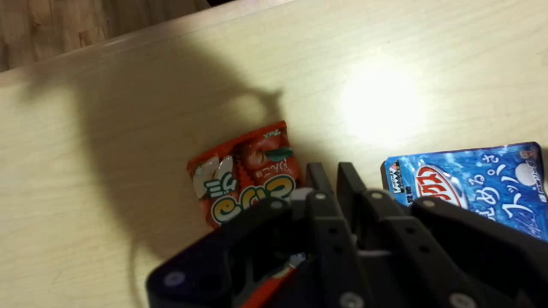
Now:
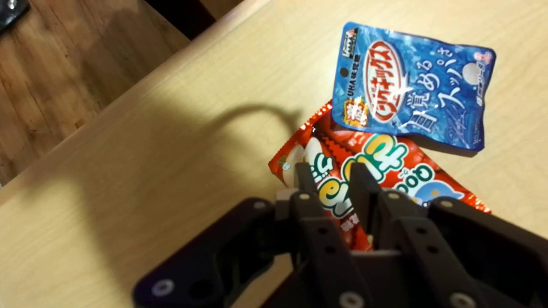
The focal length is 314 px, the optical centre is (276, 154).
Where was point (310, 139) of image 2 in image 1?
[227, 156]
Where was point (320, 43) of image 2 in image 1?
[274, 73]
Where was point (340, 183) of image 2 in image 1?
[235, 204]
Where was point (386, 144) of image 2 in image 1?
[285, 187]
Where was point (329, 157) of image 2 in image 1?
[234, 179]
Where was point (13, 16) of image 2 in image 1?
out of view
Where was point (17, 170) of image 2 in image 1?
[10, 58]
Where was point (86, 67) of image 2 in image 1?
out of view
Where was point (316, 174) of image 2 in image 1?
[219, 189]
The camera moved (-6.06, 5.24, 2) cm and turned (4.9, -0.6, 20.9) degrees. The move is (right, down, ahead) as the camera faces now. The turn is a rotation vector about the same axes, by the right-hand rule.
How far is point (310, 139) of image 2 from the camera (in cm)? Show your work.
Same point in image 1: (227, 156)
Lens distortion: small
Without the rotation = (227, 156) rotated by (-4.9, 0.6, -20.9) degrees = (239, 199)
Disparity in x = 239 − 310 = -71 px
Pixels from centre = 239 − 276 = -37 px
Depth = (focal length × move right − pixels from centre × move ahead) ÷ disparity = (314 × (-6.06) − (-37) × 2) ÷ (-71) = (-1902.84 − (-74)) ÷ (-71) = -1828.84 ÷ (-71) = 25.8 cm
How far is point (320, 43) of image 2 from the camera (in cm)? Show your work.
Same point in image 1: (274, 73)
Lens distortion: small
Without the rotation = (274, 73) rotated by (-4.9, 0.6, -20.9) degrees = (254, 106)
Disparity in x = 254 − 320 = -66 px
Pixels from centre = 254 − 276 = -22 px
Depth = (focal length × move right − pixels from centre × move ahead) ÷ disparity = (314 × (-6.06) − (-22) × 2) ÷ (-66) = (-1902.84 − (-44)) ÷ (-66) = -1858.84 ÷ (-66) = 28.2 cm
